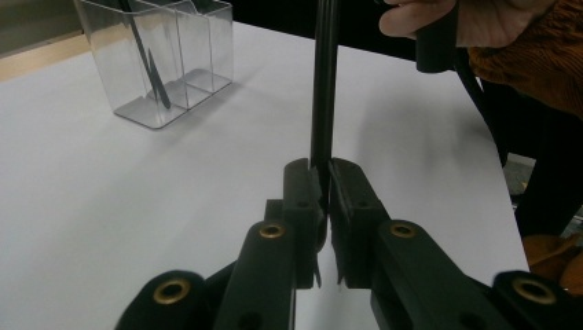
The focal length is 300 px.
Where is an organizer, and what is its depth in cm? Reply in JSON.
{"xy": [161, 40], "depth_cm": 23.5}
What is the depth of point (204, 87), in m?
0.307
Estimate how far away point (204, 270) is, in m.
0.177
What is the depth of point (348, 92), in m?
0.368
